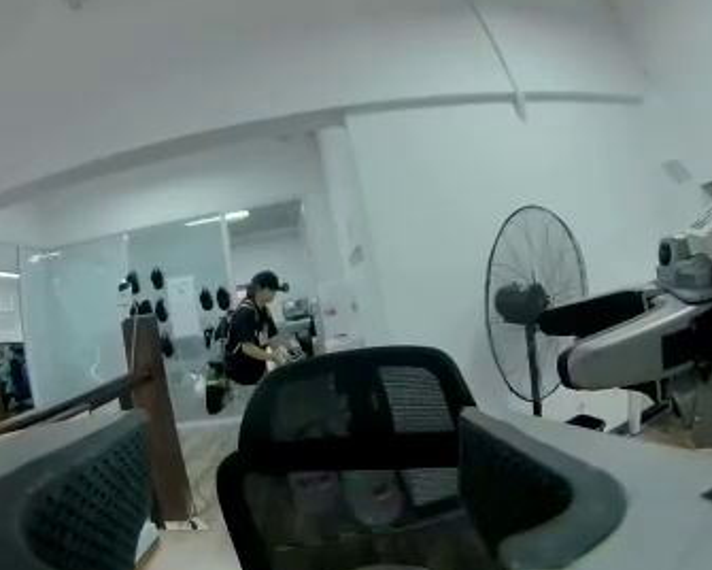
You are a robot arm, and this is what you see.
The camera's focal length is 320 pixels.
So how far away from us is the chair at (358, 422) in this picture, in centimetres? 46 centimetres
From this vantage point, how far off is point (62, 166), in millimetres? 1285 millimetres
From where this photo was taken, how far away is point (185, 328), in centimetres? 323 centimetres
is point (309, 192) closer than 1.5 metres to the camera No
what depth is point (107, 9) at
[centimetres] 130 centimetres
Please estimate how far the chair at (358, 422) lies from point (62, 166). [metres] 2.02 metres
